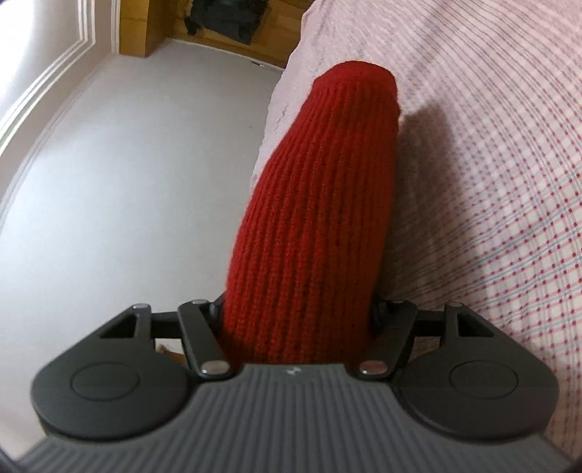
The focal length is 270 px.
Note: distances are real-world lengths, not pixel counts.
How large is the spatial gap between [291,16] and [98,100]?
247.3 centimetres

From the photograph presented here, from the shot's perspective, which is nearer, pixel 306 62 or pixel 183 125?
pixel 306 62

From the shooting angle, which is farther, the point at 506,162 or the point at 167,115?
the point at 167,115

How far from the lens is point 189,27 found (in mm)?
2692

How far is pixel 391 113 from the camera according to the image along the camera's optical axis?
0.500ft

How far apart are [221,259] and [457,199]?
220.2 centimetres

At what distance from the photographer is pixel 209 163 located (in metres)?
2.468

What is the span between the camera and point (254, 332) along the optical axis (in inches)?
3.74

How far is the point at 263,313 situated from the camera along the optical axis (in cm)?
9.7

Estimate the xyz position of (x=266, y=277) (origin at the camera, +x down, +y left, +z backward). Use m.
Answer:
(0.018, 0.011, -0.101)

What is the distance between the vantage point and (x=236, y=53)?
3.206 metres

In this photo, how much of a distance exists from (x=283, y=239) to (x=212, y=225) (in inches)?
90.07

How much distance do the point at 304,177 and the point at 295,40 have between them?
12.268 ft

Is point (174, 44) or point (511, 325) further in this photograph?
point (174, 44)

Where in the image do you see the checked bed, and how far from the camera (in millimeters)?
(491,164), 126 millimeters

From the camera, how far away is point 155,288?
6.192 feet

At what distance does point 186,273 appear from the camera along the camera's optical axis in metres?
2.039

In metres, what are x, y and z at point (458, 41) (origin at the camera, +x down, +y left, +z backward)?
(-0.152, -0.132, -0.151)
